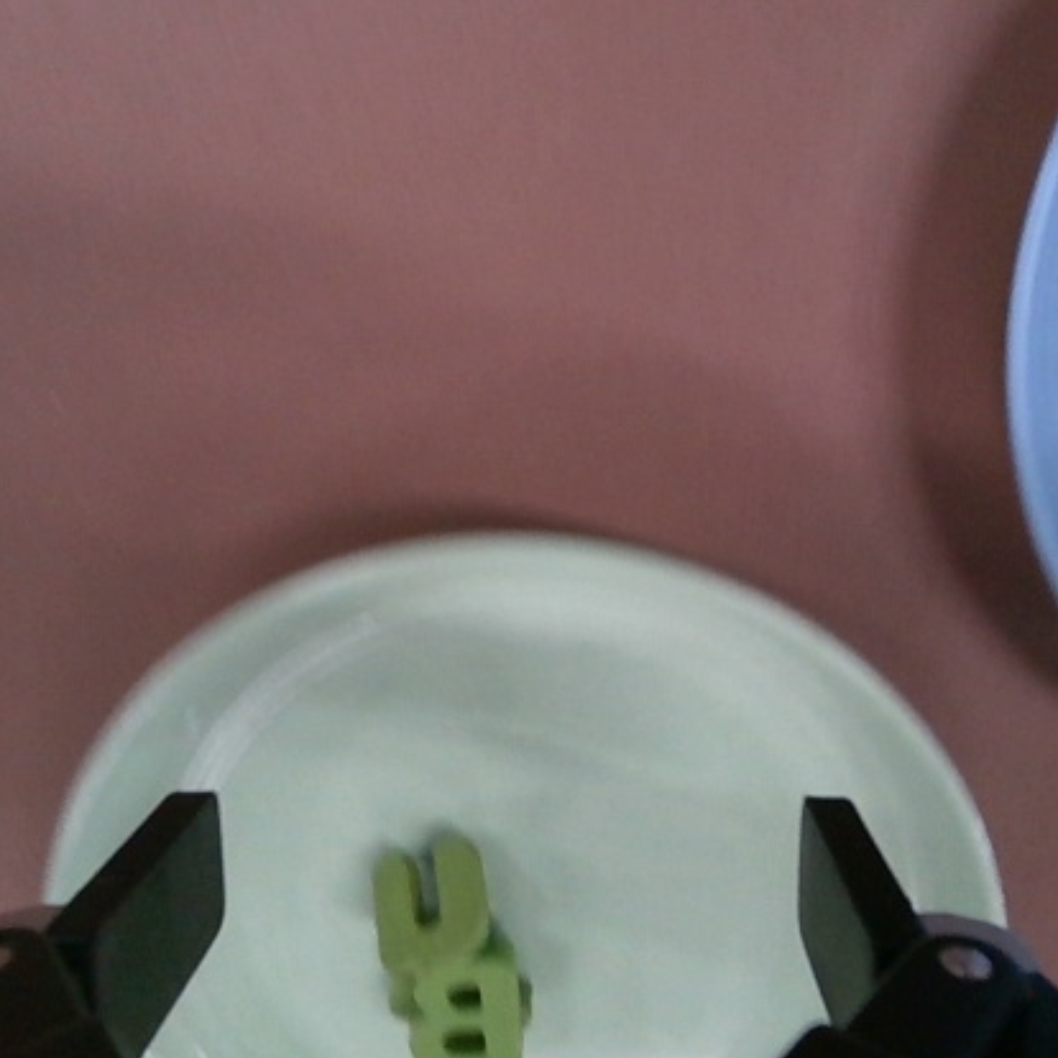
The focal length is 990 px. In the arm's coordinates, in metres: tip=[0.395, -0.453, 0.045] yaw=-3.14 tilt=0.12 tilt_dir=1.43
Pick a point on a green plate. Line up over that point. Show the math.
Green plate: pixel (261, 701)
Spot straight below the gripper: (528, 720)
Offset right in the image ≈ -0.056 m
Offset up in the image ≈ 0.005 m
Image right, in the arm's axes = (cos(yaw), sin(yaw)) = (cos(-3.14), sin(-3.14)) = (-1.000, -0.002)
Image up, in the arm's axes = (-sin(yaw), cos(yaw)) = (0.002, -1.000)
Move = offset right × image right + offset up × image up = -0.056 × (-1.000, -0.002) + 0.005 × (0.002, -1.000) = (0.056, -0.005) m
Target = tip + move = (0.395, -0.453) + (0.056, -0.005) = (0.451, -0.458) m
Distance to move = √(0.056² + (-0.005)²) = 0.056 m
Already lined up (within 0.02 m)? 0.056 ≥ 0.02, so no
